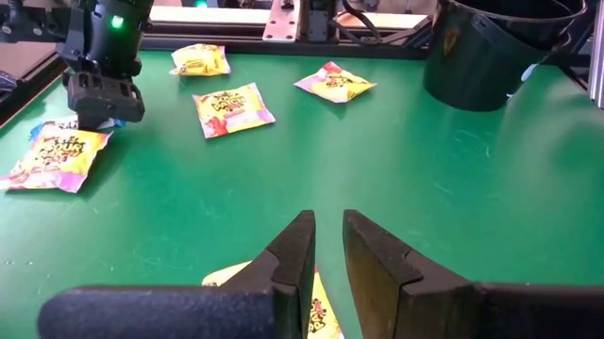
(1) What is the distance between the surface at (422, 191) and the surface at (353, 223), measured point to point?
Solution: 22.0cm
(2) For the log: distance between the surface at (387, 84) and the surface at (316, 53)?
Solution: 12.2cm
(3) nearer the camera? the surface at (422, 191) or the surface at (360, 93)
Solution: the surface at (422, 191)
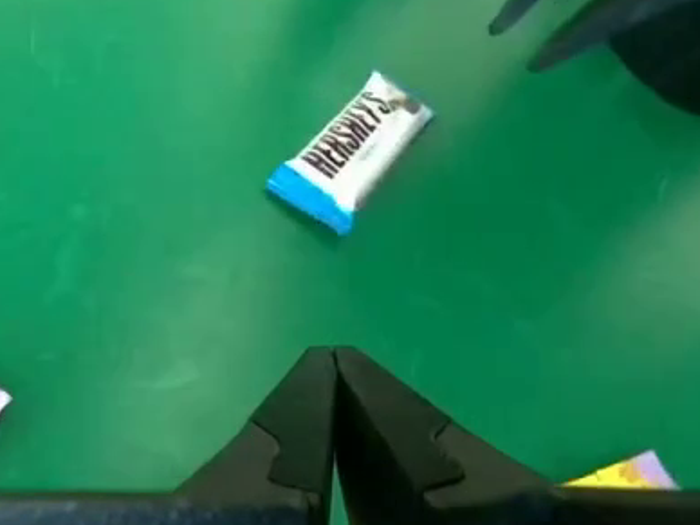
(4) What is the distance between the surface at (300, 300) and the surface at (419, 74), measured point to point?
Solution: 13.7cm
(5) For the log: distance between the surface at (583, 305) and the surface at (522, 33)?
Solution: 16.1cm
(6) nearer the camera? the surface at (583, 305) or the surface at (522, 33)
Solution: the surface at (583, 305)
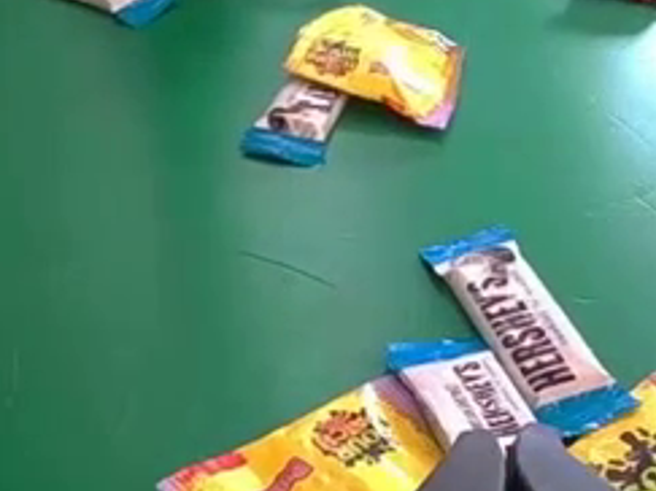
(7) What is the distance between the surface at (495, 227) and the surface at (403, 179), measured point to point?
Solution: 4.6cm
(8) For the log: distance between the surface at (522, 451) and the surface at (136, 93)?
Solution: 32.8cm
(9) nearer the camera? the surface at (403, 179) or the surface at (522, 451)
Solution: the surface at (522, 451)
